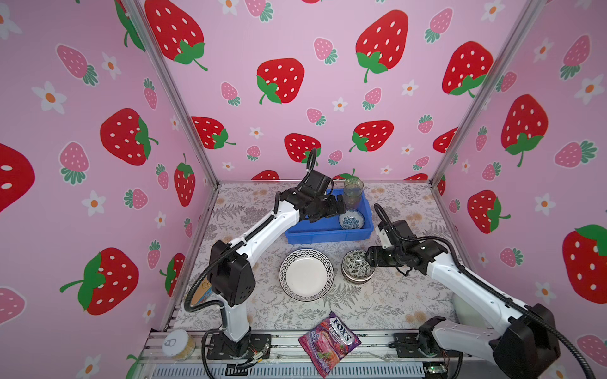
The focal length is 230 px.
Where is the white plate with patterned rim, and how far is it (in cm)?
(305, 274), 89.0 cm
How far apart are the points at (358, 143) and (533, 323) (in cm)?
86.1
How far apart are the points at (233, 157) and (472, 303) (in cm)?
108.0
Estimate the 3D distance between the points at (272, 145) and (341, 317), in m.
0.80
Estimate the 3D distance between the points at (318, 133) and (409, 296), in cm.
77.6
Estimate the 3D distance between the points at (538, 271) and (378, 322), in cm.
48.1
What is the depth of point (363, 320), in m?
0.81
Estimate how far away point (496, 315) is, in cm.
43.4
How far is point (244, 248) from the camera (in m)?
0.49
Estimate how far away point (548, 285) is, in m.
0.67
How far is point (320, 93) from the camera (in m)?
0.93
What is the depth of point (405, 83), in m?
0.90
